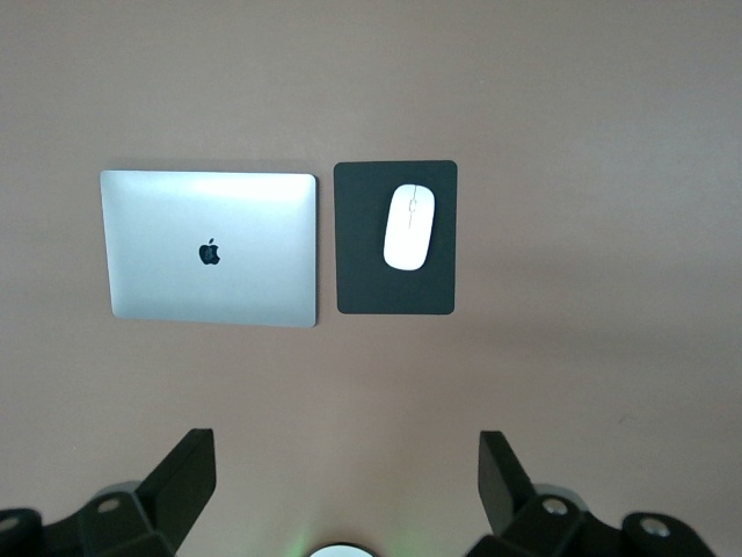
**Is the arm more likely to bump nearby things while moving the white mouse than while moving the silver laptop?
a: yes b: no**
b

**If you packed items into a bag while scanning the picture left to right, would the white mouse go in after the silver laptop?
a: yes b: no**
a

**Is a small leftward camera yaw a good way to centre the silver laptop?
a: no b: yes**
b

**Would it be a mistake to say the white mouse is bigger than the silver laptop?
a: yes b: no**
a

